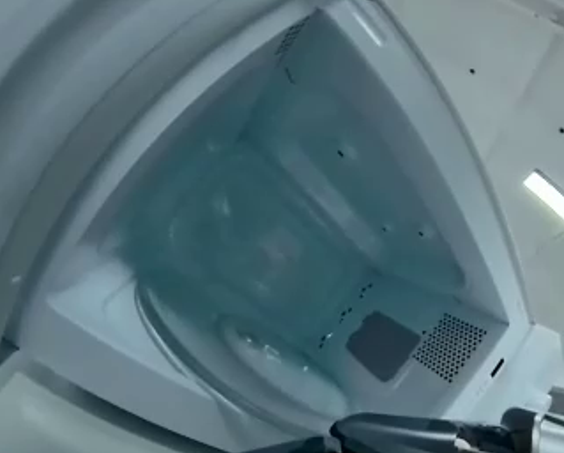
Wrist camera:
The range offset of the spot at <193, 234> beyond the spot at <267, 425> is 8.8 in.
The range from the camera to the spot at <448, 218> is 6.3 in.
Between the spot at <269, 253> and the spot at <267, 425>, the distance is 10.4 in.
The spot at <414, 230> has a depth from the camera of 10.2 in.
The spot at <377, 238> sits 13.4 in from the camera.
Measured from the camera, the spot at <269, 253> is 14.7 in away.
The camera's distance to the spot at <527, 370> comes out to 6.3 in.
